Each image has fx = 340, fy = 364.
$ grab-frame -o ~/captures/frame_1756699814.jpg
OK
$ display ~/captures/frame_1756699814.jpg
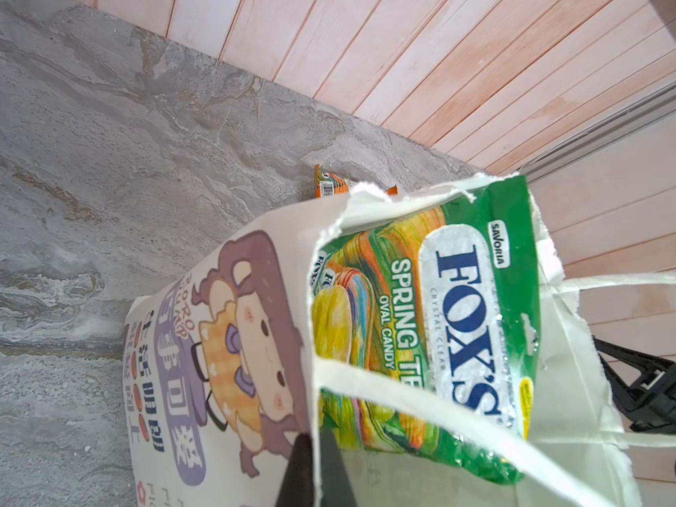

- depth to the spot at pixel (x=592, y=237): 704 mm
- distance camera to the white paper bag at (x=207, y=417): 133 mm
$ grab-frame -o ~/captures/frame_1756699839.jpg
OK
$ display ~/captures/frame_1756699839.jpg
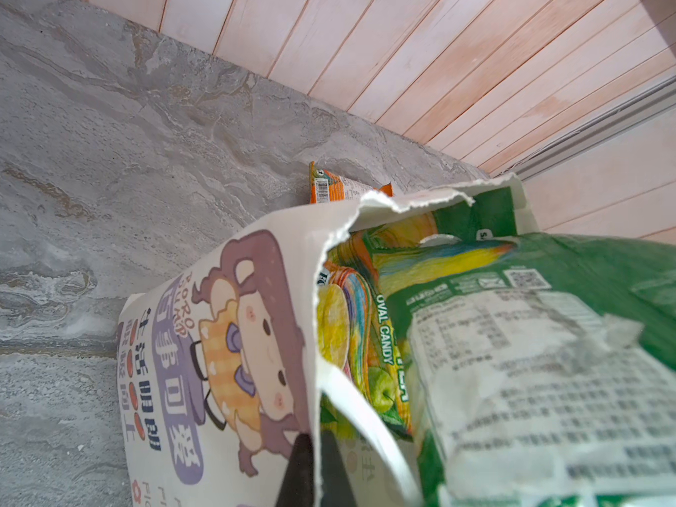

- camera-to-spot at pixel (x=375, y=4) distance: 408 mm
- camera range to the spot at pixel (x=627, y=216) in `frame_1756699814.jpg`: 667 mm
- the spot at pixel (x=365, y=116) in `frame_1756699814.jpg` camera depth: 569 mm
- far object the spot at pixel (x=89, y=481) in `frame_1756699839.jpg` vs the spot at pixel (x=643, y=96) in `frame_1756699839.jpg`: the spot at pixel (x=643, y=96) in `frame_1756699839.jpg`
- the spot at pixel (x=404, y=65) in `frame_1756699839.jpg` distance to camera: 496 mm
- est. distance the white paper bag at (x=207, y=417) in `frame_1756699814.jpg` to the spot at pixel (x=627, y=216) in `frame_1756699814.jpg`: 804 mm
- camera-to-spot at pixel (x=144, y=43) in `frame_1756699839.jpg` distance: 367 mm
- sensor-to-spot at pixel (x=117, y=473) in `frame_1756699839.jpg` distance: 243 mm
